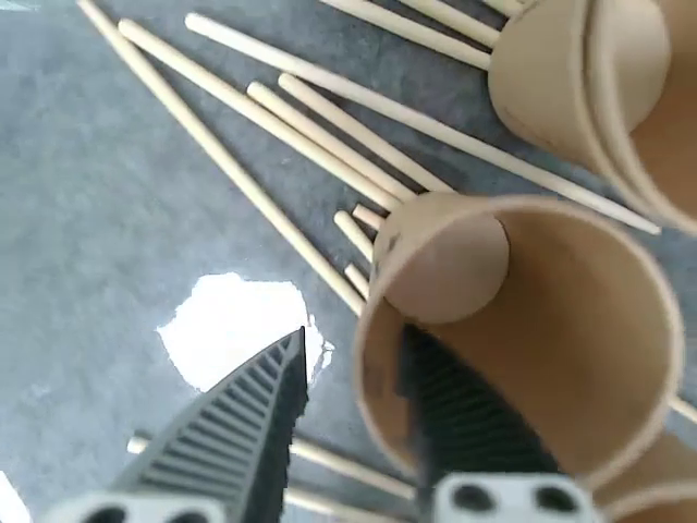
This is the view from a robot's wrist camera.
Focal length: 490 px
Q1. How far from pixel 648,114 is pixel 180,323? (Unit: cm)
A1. Roughly 20.0cm in a straight line.

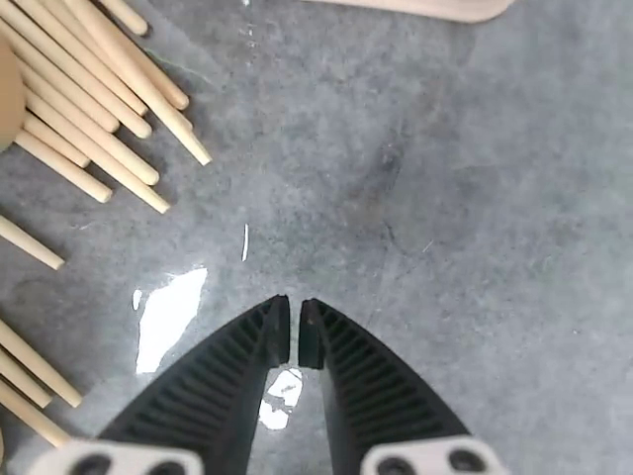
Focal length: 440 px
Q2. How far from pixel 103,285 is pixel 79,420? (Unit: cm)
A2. Roughly 5.7cm in a straight line.

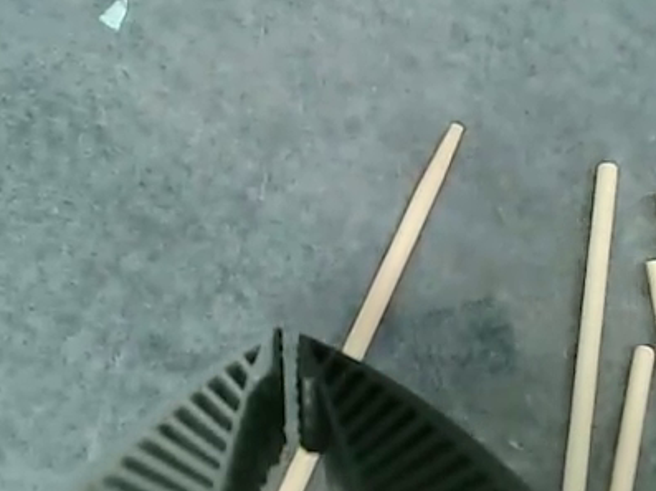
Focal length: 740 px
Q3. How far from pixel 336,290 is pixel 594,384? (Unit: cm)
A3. Roughly 8.0cm in a straight line.

